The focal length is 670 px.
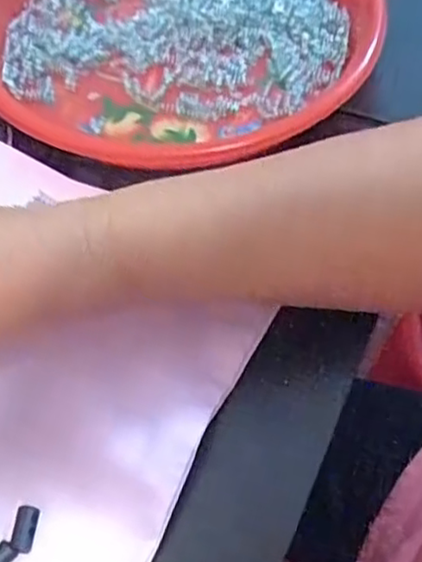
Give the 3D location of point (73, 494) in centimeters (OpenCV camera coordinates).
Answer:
(-5.8, 9.1, 27.7)

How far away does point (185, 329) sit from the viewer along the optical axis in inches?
11.44

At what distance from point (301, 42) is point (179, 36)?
72 millimetres

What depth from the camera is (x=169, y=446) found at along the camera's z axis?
280mm

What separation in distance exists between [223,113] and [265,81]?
34 mm

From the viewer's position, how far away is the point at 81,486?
0.908ft

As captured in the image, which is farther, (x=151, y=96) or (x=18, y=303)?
(x=151, y=96)

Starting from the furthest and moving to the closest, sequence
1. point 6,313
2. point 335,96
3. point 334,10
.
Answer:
1. point 334,10
2. point 335,96
3. point 6,313

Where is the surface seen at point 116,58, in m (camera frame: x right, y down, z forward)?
(-0.055, -0.129, 0.419)

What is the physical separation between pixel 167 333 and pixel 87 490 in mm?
75

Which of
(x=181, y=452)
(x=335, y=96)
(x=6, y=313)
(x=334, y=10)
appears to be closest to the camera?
(x=6, y=313)

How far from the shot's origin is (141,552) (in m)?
0.26

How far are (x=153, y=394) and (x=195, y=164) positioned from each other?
0.425 feet

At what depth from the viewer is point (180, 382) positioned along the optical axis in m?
0.29

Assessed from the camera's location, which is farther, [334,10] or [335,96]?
[334,10]

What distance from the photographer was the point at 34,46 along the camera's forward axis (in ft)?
1.40

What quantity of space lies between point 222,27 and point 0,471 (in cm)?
28.5

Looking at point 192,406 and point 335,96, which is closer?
point 192,406

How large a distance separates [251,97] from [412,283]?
0.16 meters

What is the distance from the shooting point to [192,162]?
1.173 ft

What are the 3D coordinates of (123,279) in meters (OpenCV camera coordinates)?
(-0.034, 0.000, 0.269)

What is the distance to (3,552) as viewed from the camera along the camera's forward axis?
26.0 cm

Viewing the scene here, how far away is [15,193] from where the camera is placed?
1.203 ft
